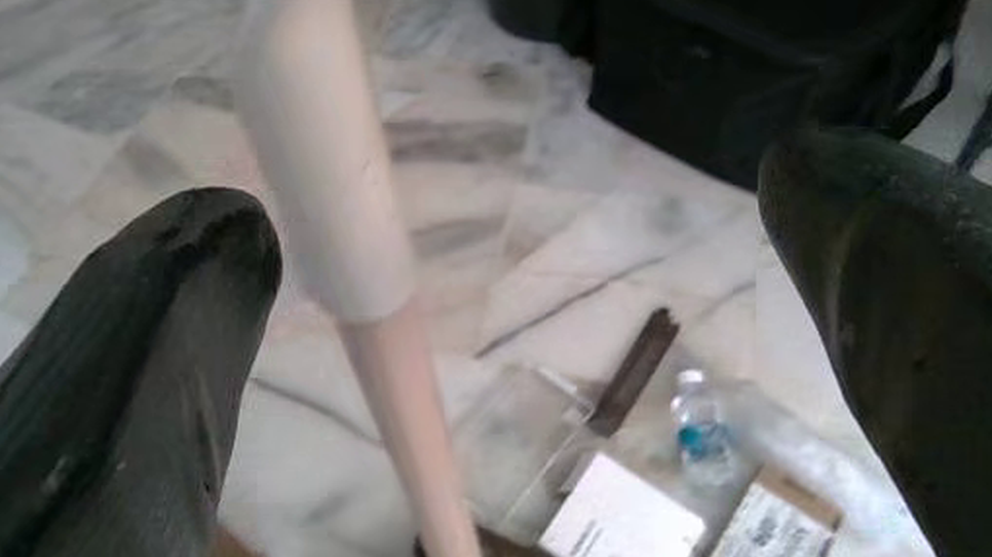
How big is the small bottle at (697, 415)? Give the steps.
Physical span ≈ 12.1 cm
Opposite edges: (686, 370), (715, 485)
Apparent span = sqrt((715 - 686)^2 + (485 - 370)^2) = 119 px
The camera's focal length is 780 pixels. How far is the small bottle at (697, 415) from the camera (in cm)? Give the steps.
Distance from the camera = focal length * physical span / apparent span = 780 * 12.1 / 119 = 79.3 cm
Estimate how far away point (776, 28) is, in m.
0.89
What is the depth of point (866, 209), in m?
0.08
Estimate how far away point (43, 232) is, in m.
1.06
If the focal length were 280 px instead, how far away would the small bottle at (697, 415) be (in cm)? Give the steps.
Distance from the camera = focal length * physical span / apparent span = 280 * 12.1 / 119 = 28.5 cm
